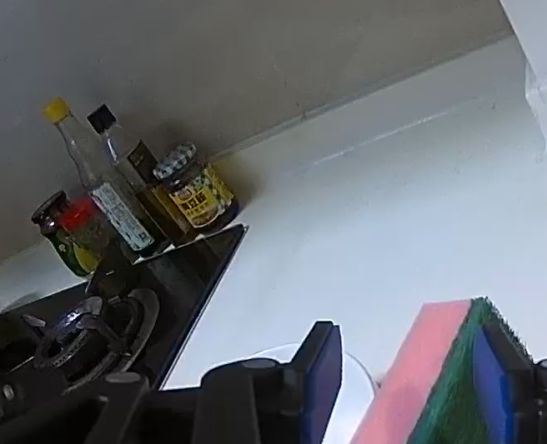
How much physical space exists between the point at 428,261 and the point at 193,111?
0.439 metres

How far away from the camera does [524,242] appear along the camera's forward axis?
366 millimetres

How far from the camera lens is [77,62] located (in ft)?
2.589

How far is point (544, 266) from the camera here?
0.338m

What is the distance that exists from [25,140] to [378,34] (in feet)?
1.887

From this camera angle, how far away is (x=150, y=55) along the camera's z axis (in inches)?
29.21

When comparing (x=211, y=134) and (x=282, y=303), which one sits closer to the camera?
(x=282, y=303)

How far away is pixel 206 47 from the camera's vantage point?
2.324ft

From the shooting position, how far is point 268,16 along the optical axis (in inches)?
25.91

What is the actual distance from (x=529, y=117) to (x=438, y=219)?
0.138 meters

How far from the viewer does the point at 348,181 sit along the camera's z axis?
612 millimetres

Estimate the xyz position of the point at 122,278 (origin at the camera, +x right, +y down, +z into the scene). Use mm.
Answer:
(-179, 66, 713)

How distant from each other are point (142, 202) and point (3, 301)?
1.736ft

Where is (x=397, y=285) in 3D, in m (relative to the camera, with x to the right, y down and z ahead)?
(0.084, 0.044, 0.420)

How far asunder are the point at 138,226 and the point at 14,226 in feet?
1.327

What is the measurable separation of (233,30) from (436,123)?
0.844 ft

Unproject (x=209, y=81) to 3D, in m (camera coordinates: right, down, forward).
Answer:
(-0.080, -0.167, 0.733)

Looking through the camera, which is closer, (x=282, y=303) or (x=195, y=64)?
(x=282, y=303)

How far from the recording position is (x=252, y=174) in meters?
0.768

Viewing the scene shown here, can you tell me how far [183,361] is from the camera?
525 millimetres
